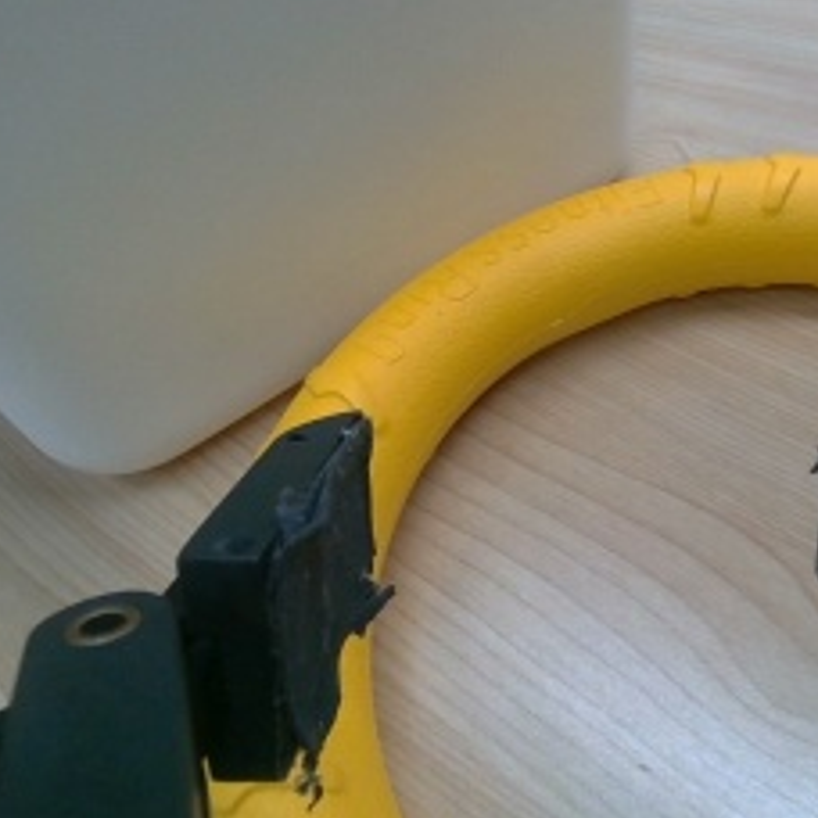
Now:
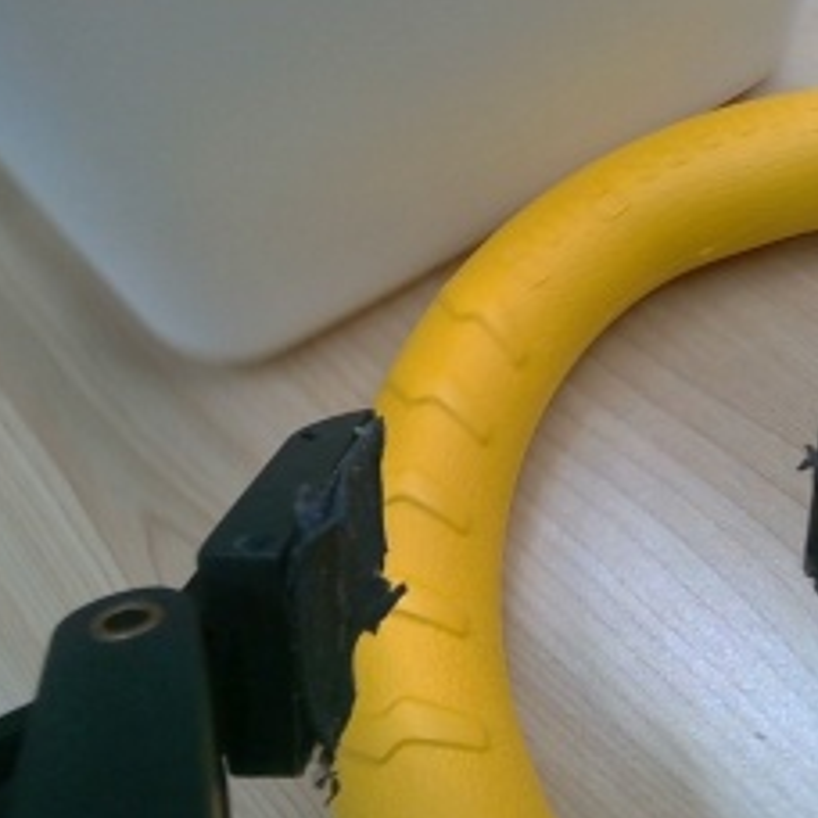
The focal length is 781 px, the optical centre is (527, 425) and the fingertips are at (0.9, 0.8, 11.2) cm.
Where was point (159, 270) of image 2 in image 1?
[36, 383]
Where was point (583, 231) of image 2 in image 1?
[436, 312]
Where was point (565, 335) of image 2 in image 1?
[425, 406]
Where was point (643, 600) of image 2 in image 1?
[523, 650]
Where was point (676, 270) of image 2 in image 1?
[538, 345]
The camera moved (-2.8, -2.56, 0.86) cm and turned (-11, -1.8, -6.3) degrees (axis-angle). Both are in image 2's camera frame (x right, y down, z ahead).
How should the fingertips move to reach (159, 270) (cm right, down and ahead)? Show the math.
Same point in image 1: (36, 383)
Lens distortion: small
Corrected for the turn = (36, 383) rotated by (11, 1.8, 6.3) degrees = (69, 178)
Shift in y = 178 - 270 = -92 px
Pixels from centre = 178 - 425 = -247 px
Depth = (focal length * move down - pixels from centre * move ahead) / shift = (781 * (-2.56) - (-247) * 0.86) / (-92) = (-1999.36 - (-212.42)) / (-92) = -1786.94 / (-92) = 19.4 cm
Right of the camera = (x - centre x) * depth / focal length = (159 - 527) * 19.4 / 781 = -9.1 cm
Down from the camera = (y - centre y) * depth / focal length = (270 - 425) * 19.4 / 781 = -3.9 cm
Offset = (right, down, depth) - fingertips = (-9.1, -3.9, 19.4) - (0.9, 0.8, 11.2) = (-10.0, -4.7, 8.2) cm
Between the fingers? no
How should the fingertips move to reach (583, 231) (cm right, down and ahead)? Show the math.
Same point in image 1: (436, 312)
Lens distortion: small
Corrected for the turn = (436, 312) rotated by (11, 1.8, 6.3) degrees = (479, 145)
Shift in x = 479 - 583 = -104 px
Pixels from centre = 479 - 527 = -48 px
Depth = (focal length * move right - pixels from centre * move ahead) / shift = (781 * (-2.8) - (-48) * 0.86) / (-104) = (-2186.8 - (-41.28)) / (-104) = -2145.52 / (-104) = 20.6 cm
Right of the camera = (x - centre x) * depth / focal length = (583 - 527) * 20.6 / 781 = 1.5 cm
Down from the camera = (y - centre y) * depth / focal length = (231 - 425) * 20.6 / 781 = -5.1 cm
Offset = (right, down, depth) - fingertips = (1.5, -5.1, 20.6) - (0.9, 0.8, 11.2) = (0.6, -5.9, 9.4) cm
Between the fingers? no
